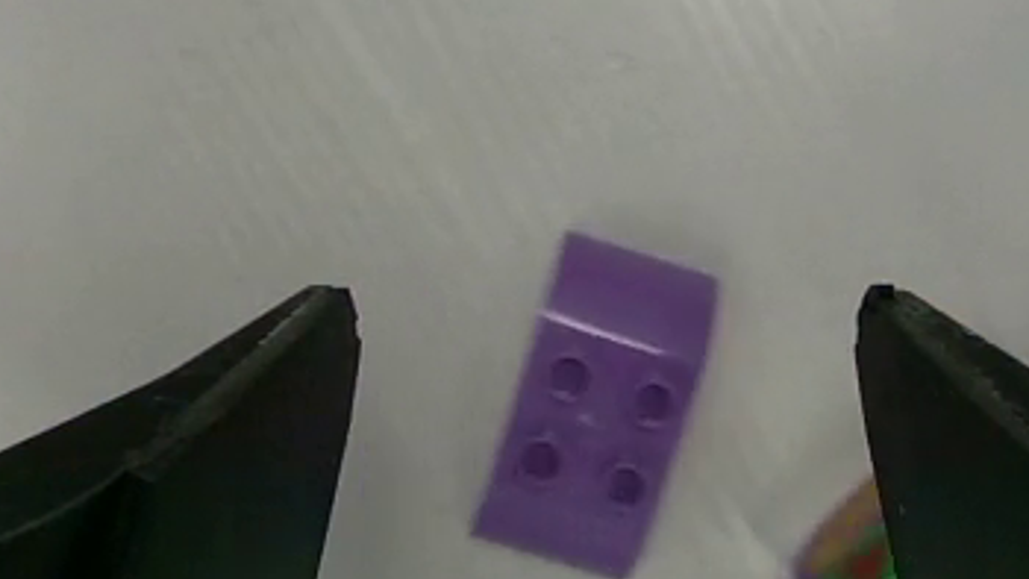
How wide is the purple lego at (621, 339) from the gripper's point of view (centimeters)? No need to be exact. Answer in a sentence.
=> A grasp on the purple lego at (621, 339) requires a jaw opening of about 3 cm.
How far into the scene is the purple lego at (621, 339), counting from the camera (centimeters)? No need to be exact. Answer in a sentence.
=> The camera is separated from the purple lego at (621, 339) by 21 cm.
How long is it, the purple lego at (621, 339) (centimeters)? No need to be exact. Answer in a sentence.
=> The maximum extent of the purple lego at (621, 339) is roughly 6 cm.
